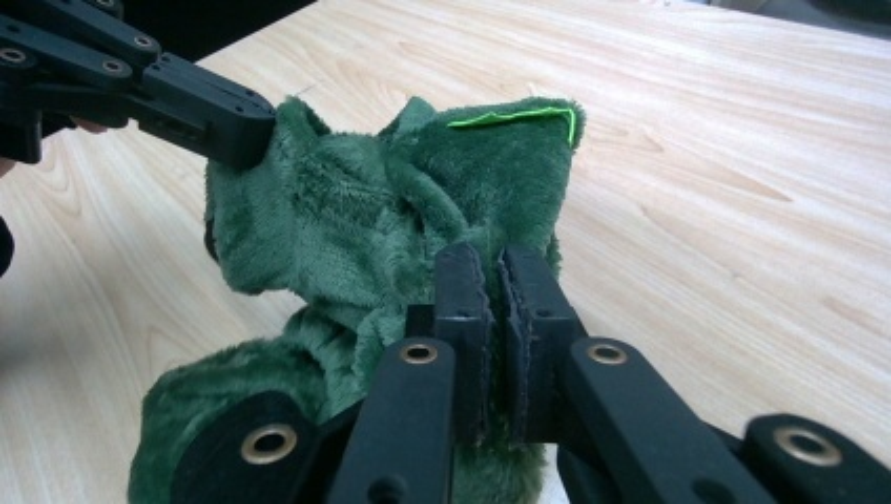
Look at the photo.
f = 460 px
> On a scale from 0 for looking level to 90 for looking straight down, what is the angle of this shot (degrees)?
50°
